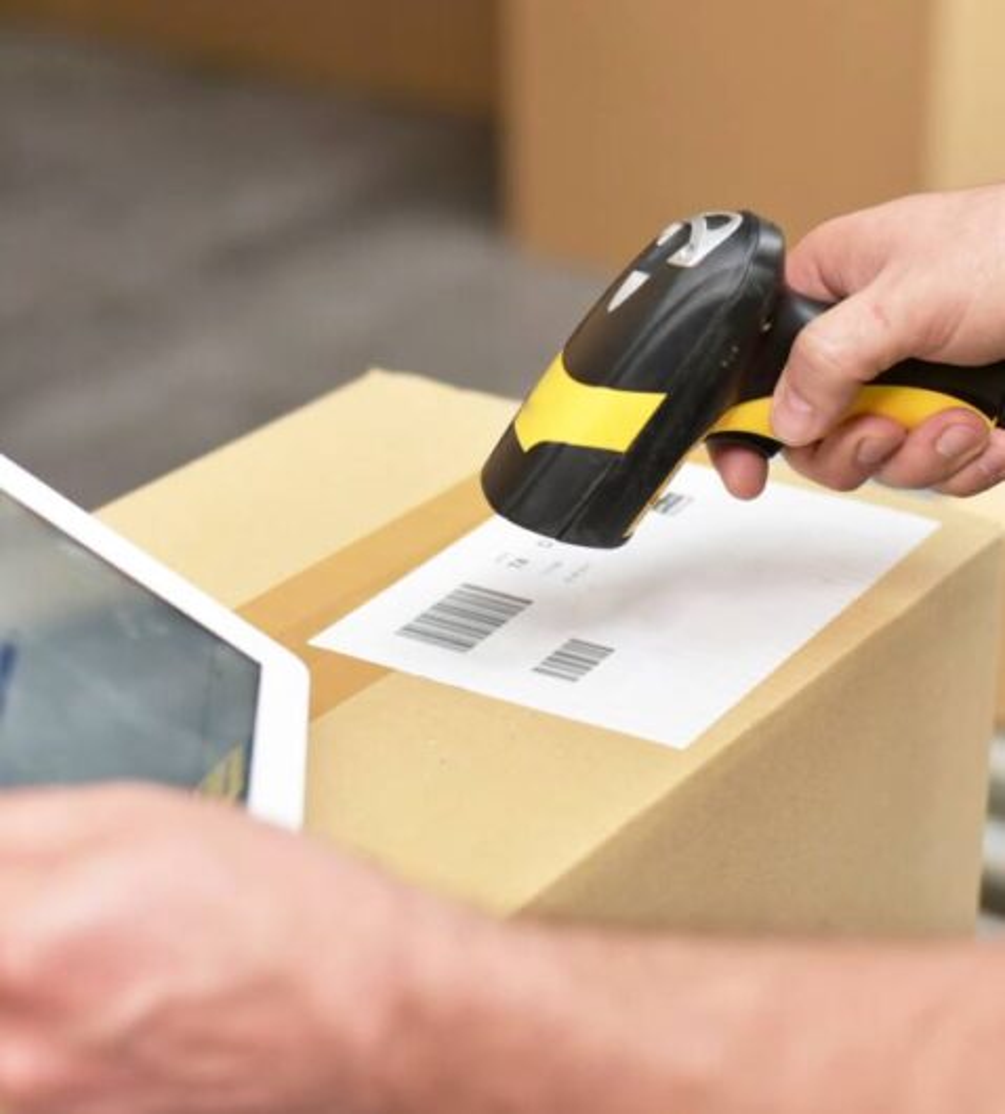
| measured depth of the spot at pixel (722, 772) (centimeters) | 98.0 |
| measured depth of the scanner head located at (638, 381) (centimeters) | 101.5 |
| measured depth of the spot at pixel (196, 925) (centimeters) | 74.4 |
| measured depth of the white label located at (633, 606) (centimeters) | 106.4 |
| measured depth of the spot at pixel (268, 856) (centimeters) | 75.8 |
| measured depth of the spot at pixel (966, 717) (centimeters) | 112.1 |
